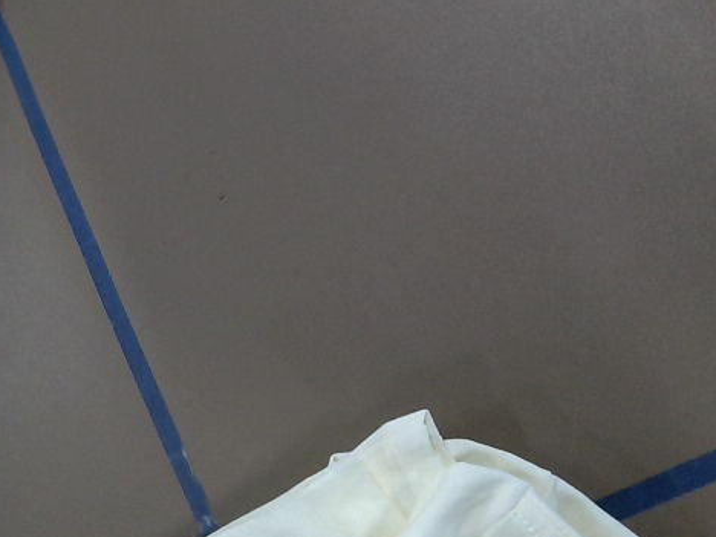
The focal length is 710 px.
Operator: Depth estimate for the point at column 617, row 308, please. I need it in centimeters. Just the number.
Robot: 25.6
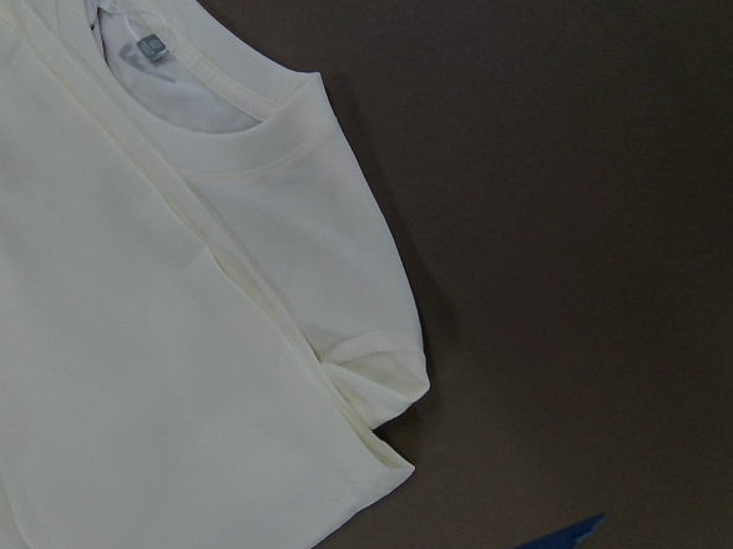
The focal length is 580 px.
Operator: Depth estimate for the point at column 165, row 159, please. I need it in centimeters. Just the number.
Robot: 30.2
